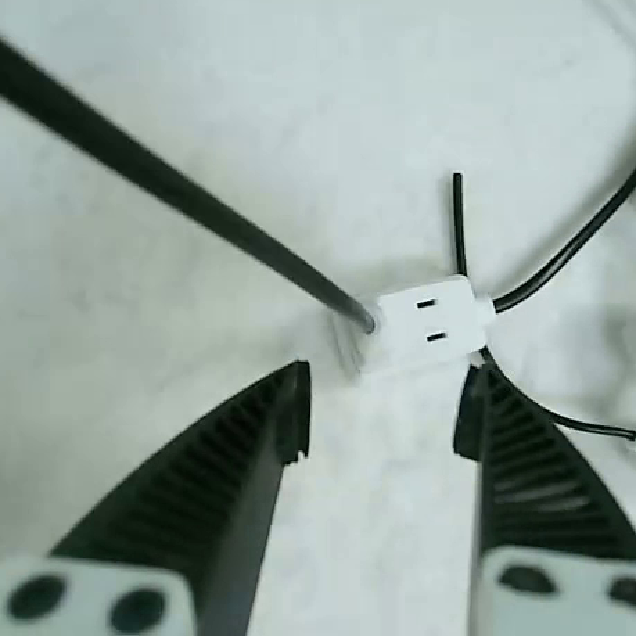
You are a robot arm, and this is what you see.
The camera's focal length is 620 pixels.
Exceeds 5 cm in width: the white connector block at x=431, y=323?
A) No B) Yes
Answer: A
How much does the white connector block at x=431, y=323 measure along its longest side?
A) 3.6 cm B) 9.1 cm C) 5.7 cm
Answer: C
